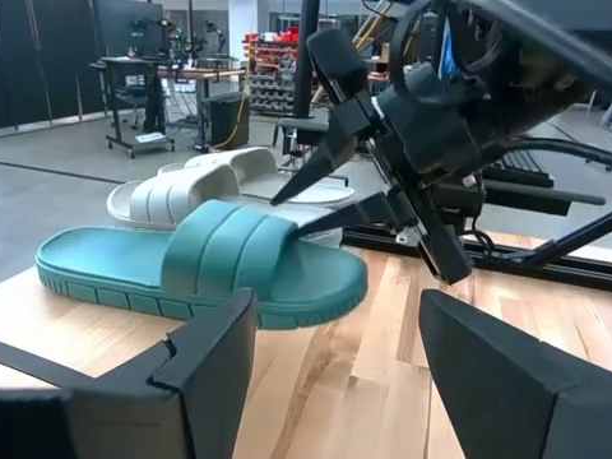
1. i need the depth for pixel <324, 300>
(Unit: millimetres) Number only.
271
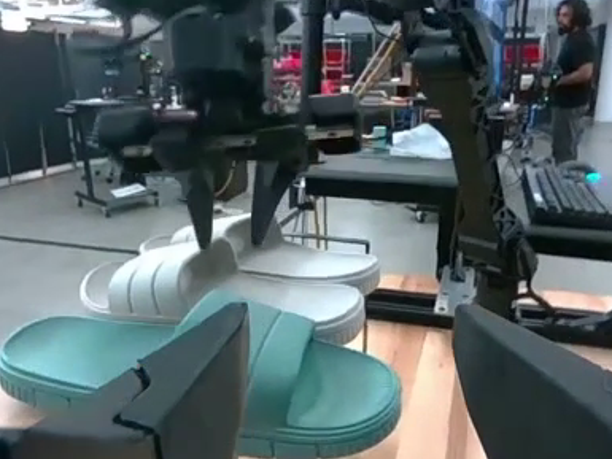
2. i need the depth for pixel <169, 204>
(Unit: millimetres) Number only.
4140
